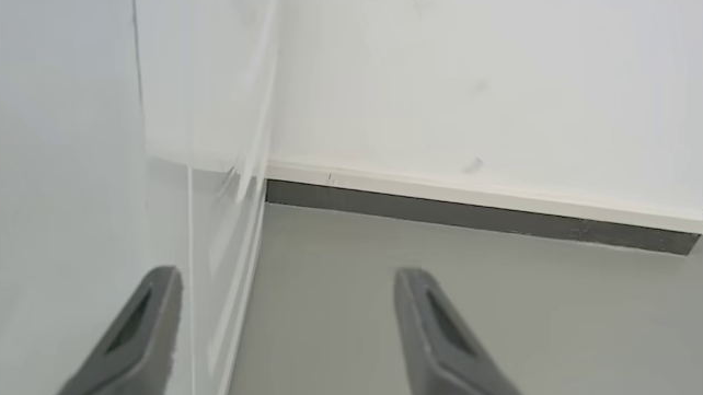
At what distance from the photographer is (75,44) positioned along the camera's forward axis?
0.14m

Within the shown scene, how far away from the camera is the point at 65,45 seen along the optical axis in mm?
141

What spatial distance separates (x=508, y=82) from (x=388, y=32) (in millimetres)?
178

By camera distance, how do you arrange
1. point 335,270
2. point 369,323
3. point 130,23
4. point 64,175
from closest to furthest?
point 130,23
point 64,175
point 369,323
point 335,270

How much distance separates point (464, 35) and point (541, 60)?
10.8cm

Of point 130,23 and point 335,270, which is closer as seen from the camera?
point 130,23

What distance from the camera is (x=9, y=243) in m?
0.18

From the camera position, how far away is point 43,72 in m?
0.14

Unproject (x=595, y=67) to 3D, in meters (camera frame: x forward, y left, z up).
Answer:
(0.774, -0.317, 0.170)

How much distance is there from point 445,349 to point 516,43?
734mm

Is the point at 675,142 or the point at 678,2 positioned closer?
the point at 678,2

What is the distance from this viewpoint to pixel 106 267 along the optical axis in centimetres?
18.3

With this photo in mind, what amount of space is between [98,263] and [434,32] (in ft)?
2.13

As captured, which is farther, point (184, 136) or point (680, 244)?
point (680, 244)

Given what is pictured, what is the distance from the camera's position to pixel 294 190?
34.41 inches

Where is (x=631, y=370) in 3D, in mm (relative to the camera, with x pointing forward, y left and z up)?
(690, -343, -215)

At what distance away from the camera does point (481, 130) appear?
82.0cm

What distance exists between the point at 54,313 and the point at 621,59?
0.77m

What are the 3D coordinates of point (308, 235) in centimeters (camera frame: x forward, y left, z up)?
(82.1, 6.8, -5.8)

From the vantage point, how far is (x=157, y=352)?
0.278ft

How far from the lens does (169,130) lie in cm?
18.7

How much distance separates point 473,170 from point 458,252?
126 mm

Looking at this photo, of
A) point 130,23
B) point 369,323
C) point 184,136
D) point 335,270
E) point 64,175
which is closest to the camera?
point 130,23
